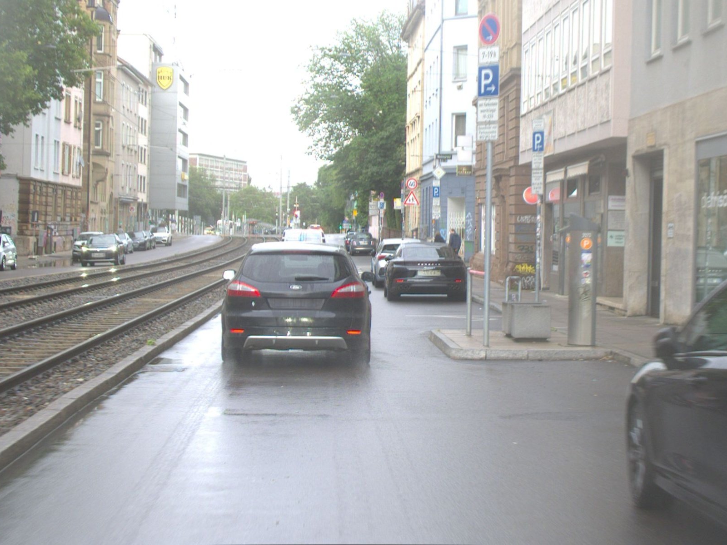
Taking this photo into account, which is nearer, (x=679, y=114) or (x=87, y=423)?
(x=87, y=423)

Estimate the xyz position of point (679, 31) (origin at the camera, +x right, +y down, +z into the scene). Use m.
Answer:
(5.55, -4.21, 27.46)

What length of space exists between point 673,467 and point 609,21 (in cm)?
2579

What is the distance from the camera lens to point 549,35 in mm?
41514

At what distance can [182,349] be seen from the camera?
68.8 ft

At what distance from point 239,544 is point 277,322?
974cm

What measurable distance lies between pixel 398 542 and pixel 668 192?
22663 mm

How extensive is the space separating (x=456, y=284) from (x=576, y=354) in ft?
56.9

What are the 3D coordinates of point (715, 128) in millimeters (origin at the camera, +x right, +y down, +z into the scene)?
(5554, -2261, 24637)

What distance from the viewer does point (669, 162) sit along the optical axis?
29687mm

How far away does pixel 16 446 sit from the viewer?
34.7 ft

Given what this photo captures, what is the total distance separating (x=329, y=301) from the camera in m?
17.6

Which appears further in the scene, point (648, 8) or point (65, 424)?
point (648, 8)

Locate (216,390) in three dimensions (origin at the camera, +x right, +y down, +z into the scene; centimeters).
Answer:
(-148, 118, 1565)

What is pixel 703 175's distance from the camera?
83.3ft

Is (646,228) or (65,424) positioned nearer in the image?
(65,424)

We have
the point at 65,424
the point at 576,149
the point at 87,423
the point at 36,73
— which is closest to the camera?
the point at 65,424

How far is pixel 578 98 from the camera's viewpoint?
36.2m

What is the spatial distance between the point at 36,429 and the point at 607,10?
2350cm

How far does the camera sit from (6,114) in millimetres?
71096

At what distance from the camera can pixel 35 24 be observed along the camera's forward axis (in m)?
69.6

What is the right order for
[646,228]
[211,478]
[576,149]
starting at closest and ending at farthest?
[211,478]
[646,228]
[576,149]

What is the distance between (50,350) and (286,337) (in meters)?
5.17
